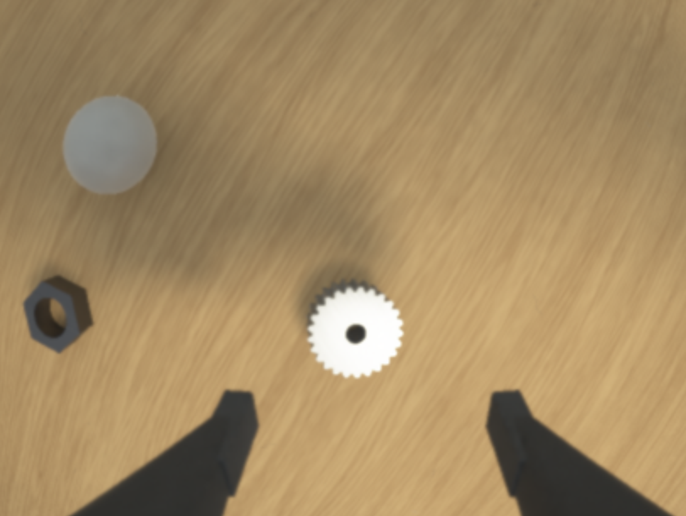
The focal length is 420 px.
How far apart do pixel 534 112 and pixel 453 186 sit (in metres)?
0.065

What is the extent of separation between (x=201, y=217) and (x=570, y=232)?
196 millimetres

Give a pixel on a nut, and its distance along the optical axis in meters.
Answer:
(46, 320), 0.179 meters

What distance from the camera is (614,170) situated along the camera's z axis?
211mm

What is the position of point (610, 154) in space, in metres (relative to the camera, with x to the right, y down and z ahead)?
(0.159, -0.063, 0.209)

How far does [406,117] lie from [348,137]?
3.0cm

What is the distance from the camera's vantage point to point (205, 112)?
0.182 m

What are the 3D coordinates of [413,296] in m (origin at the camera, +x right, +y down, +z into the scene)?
(0.035, 0.019, 0.206)

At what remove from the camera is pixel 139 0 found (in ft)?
0.553

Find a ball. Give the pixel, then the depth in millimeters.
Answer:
[110,144], 141 millimeters

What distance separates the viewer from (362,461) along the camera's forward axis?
0.712ft

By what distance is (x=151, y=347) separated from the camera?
19.5cm

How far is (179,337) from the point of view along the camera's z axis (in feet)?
0.642

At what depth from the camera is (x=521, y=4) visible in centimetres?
19.1

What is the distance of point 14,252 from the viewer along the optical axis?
178 millimetres

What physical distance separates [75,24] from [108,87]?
0.152 ft

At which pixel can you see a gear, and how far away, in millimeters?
(359, 340), 188 millimeters
